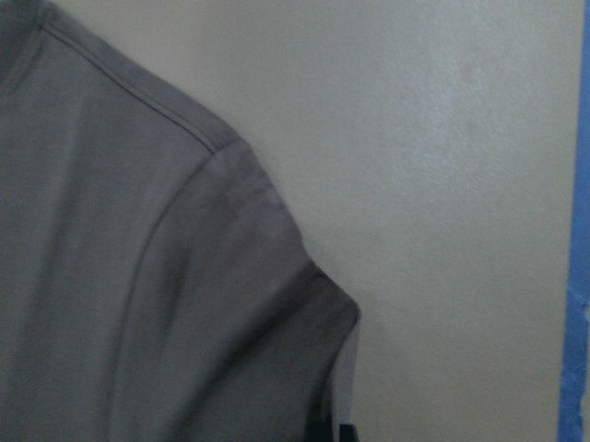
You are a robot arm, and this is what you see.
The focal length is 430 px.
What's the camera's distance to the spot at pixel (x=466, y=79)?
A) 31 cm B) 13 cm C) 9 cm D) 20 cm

D)

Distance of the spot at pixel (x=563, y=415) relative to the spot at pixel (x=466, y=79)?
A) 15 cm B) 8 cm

A)

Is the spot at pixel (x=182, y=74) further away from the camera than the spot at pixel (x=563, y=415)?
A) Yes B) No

A)

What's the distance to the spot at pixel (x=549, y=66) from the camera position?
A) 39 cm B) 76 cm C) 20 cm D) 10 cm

C)

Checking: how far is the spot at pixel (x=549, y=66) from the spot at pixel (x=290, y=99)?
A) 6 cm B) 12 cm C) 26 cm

B)

